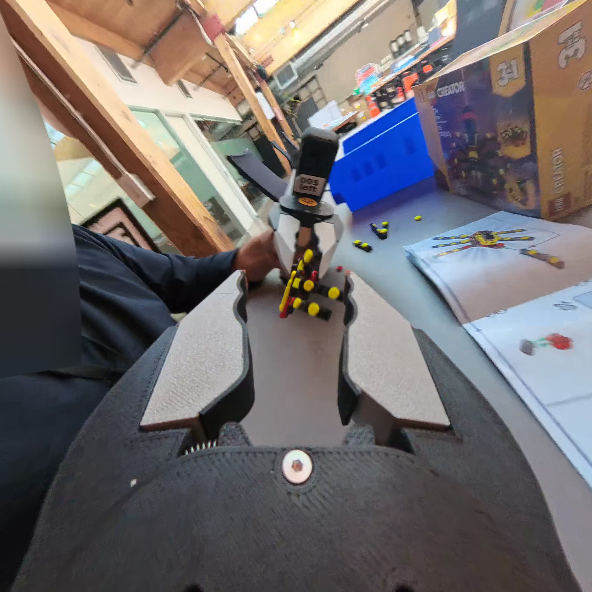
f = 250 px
Distance from camera: which is greater, the blue bin located at (381, 163) or the model located at (302, 288)?
The blue bin
Can you tell if the spot at pixel (447, 50) is more than 1000 mm away from the camera?
Yes
Checking: how far is the spot at pixel (437, 279) from my camera right now?
215 mm
The spot at pixel (492, 285) is how far from the camera?
190 mm
How far away from the viewer does the spot at pixel (429, 100) sit?
292 mm
which one closer to camera, the spot at pixel (315, 513) or the spot at pixel (413, 192)?
The spot at pixel (315, 513)
What's the range from the camera to the spot at pixel (369, 390)?
69 mm
